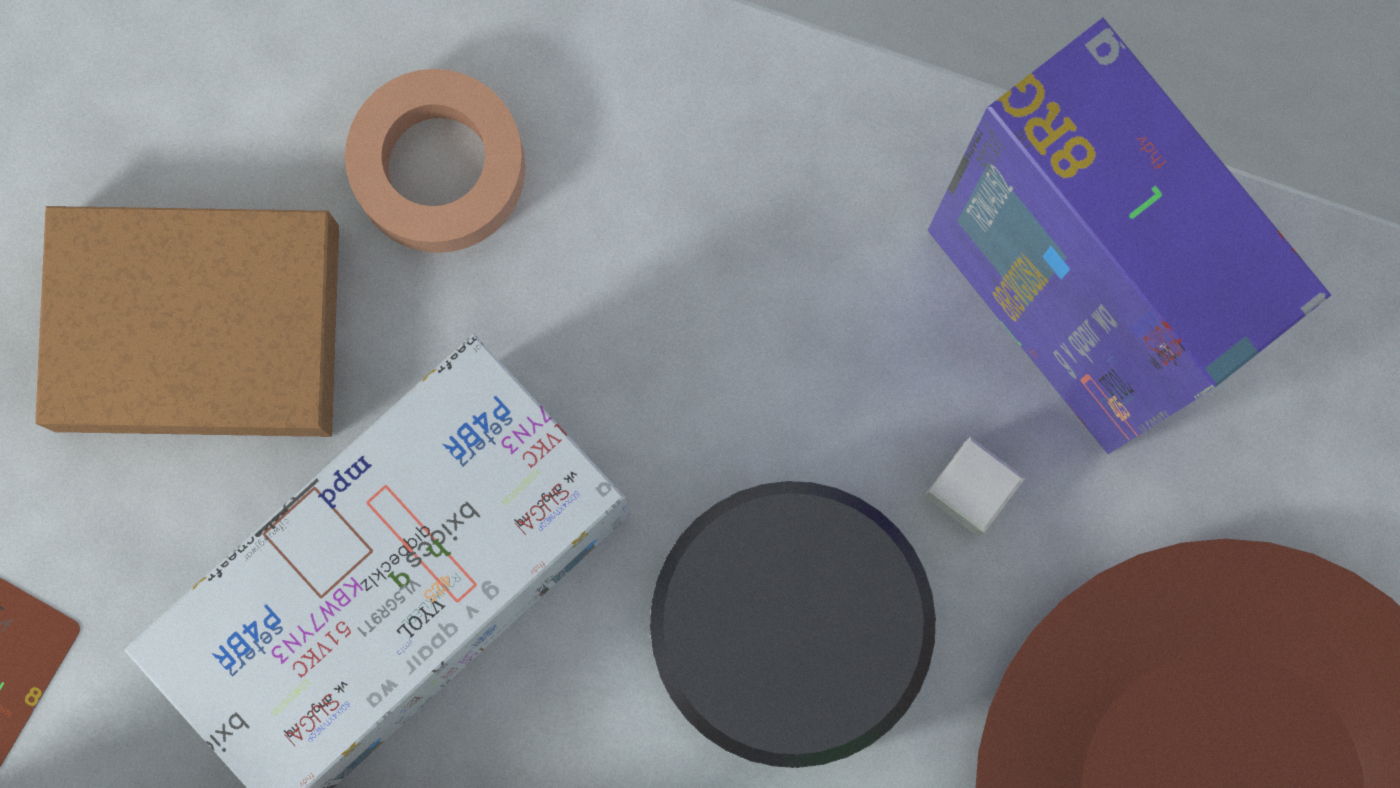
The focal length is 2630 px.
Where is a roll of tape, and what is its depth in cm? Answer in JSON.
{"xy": [411, 109], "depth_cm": 81.2}
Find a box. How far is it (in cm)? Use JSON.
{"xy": [188, 321], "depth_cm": 79.6}
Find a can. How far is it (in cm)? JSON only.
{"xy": [792, 624], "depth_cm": 77.7}
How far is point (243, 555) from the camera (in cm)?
74.6
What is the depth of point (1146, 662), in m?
0.805
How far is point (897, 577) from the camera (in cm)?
77.9
